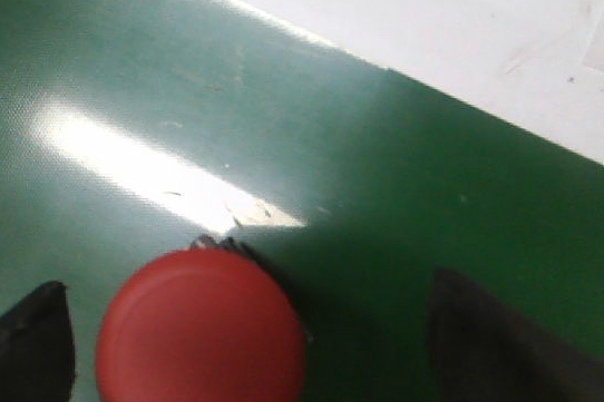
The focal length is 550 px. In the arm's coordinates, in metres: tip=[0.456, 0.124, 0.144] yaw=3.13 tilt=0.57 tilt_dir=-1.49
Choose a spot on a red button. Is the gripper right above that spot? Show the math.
Red button: pixel (201, 350)
Where the gripper would land: (257, 319)
Offset right in the picture ≈ -0.009 m
Offset up in the picture ≈ -0.004 m
Picture right, in the arm's axes = (cos(yaw), sin(yaw)) = (cos(3.13), sin(3.13)) = (-1.000, 0.012)
Picture up, in the arm's axes = (-sin(yaw), cos(yaw)) = (-0.012, -1.000)
Move = offset right · picture right + offset up · picture up = -0.009 · (-1.000, 0.012) + (-0.004) · (-0.012, -1.000) = (0.009, 0.004) m
Target = tip + move = (0.456, 0.124) + (0.009, 0.004) = (0.465, 0.128) m
Length of the move = √(0.009² + 0.004²) = 0.010 m
Lined up (within 0.02 m)? 0.010 < 0.02, so yes
